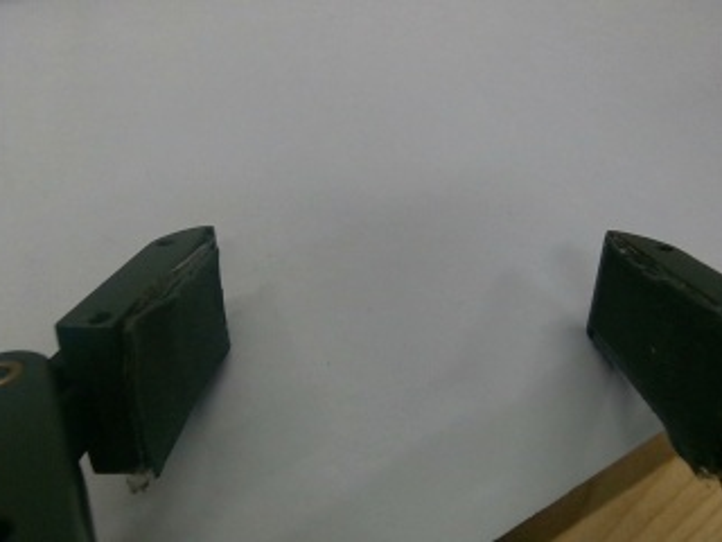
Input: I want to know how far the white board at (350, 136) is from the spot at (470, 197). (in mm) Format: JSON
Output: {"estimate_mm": 39}
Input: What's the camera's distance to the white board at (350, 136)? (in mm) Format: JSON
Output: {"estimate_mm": 140}
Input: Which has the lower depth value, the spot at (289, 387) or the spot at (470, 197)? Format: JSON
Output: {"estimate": "spot at (289, 387)"}
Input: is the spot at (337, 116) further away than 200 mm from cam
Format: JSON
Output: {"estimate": false}
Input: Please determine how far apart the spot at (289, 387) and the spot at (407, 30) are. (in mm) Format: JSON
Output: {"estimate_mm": 132}
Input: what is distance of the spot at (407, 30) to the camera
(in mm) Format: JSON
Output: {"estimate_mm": 170}
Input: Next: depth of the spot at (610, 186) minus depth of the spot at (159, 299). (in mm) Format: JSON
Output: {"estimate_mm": 56}
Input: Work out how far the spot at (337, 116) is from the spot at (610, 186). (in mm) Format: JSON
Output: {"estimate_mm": 79}
